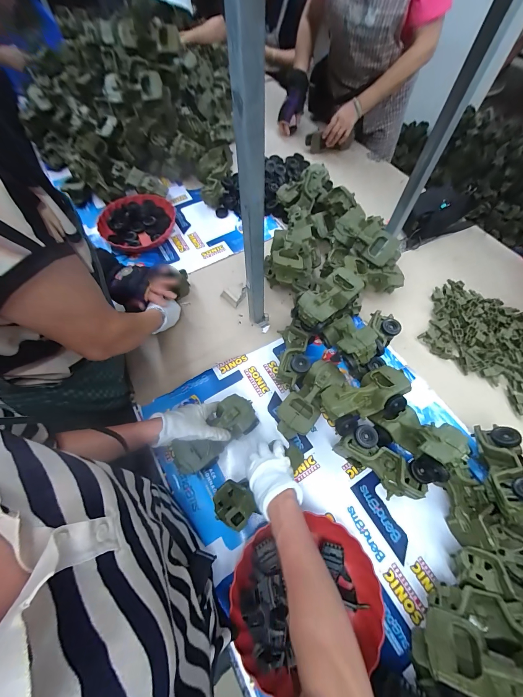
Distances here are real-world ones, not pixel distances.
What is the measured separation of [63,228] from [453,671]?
731 millimetres

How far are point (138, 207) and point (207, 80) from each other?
1.959 feet

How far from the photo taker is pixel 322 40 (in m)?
1.094

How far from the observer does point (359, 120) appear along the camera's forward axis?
1.029 metres

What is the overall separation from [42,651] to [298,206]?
0.964m

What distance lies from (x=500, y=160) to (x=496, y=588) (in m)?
2.339

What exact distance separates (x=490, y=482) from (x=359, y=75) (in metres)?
1.333

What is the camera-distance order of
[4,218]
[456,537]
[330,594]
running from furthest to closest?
[456,537], [330,594], [4,218]

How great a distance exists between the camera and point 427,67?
1.631 m

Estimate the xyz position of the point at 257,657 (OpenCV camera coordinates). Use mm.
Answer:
(-6, 470, 422)

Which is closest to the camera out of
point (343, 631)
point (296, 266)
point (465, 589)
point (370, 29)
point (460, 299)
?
point (343, 631)

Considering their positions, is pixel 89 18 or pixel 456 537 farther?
pixel 89 18

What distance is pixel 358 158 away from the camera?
111.7cm

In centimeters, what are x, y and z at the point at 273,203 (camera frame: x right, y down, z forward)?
(4.2, -48.9, 93.3)

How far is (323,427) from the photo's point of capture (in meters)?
0.628

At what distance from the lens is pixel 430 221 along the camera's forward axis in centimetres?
84.8

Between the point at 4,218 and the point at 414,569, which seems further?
the point at 414,569

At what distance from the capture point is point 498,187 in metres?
1.791

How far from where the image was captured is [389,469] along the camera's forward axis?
1.781 feet

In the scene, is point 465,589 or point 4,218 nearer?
point 4,218

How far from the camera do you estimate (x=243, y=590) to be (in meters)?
0.477

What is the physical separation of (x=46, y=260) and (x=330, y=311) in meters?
0.491

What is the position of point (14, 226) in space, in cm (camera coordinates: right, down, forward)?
(-21.9, -10.8, 24.6)
